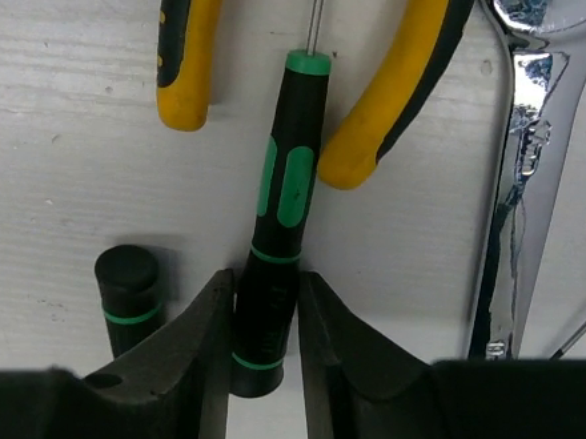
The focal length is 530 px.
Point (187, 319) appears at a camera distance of one hundred six millimetres.
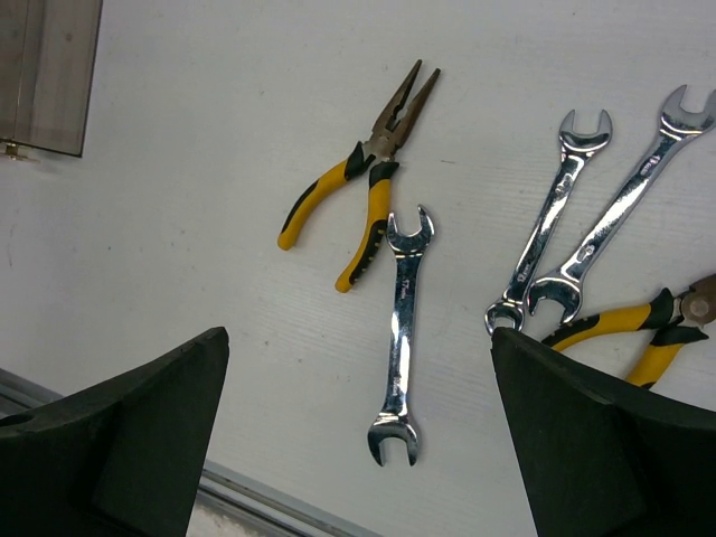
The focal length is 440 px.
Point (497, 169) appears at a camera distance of two hundred eighty-two millimetres.
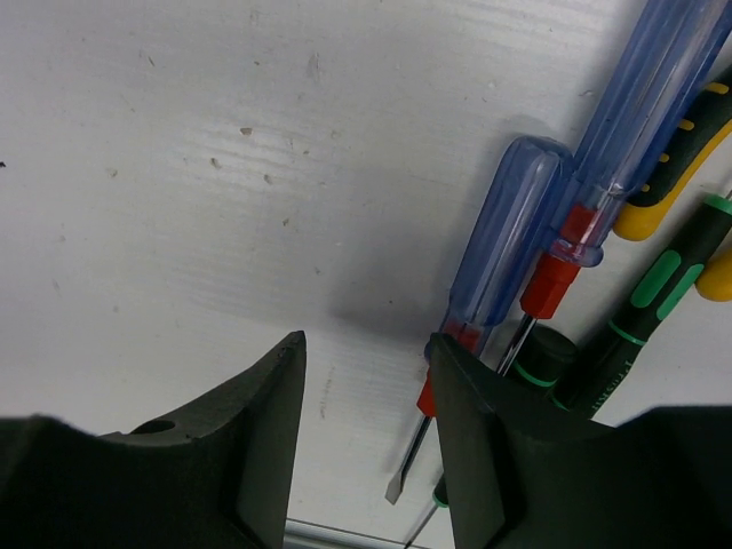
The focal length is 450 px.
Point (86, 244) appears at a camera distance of one hundred sixty-four millimetres.
